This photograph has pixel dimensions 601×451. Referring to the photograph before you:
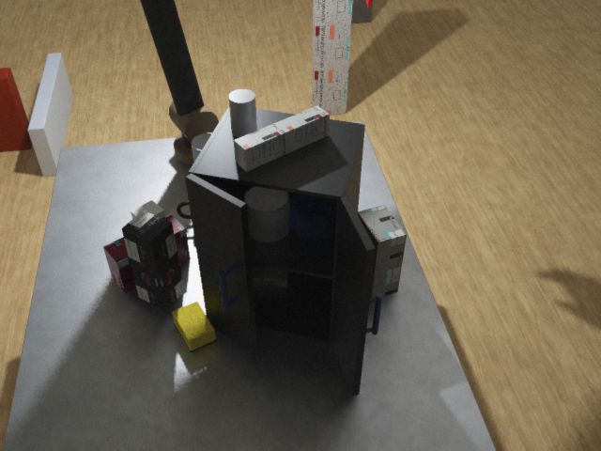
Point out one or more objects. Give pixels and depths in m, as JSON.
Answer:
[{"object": "box", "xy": [154, 258], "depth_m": 1.248}]

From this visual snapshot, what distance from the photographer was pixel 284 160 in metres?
1.10

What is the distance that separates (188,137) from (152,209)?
24.2 cm

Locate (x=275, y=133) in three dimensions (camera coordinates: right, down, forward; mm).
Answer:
(-42, -154, 1080)

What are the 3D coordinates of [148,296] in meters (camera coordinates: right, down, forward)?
(-0.319, 0.149, 1.355)

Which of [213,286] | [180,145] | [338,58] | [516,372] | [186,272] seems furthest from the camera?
[338,58]

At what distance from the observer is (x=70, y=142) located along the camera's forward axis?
2828 millimetres

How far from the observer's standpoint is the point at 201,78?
323.3cm

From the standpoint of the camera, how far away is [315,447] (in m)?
1.13

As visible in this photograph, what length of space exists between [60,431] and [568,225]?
1969 mm

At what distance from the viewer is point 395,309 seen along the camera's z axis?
4.459 feet

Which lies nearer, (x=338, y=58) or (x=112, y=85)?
(x=338, y=58)

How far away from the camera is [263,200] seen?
1261 millimetres

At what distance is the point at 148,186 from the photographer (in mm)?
1658

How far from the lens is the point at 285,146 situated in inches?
43.30

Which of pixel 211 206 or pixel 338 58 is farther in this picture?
pixel 338 58

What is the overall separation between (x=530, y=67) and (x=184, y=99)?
2.32 m

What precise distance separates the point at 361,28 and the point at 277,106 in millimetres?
930
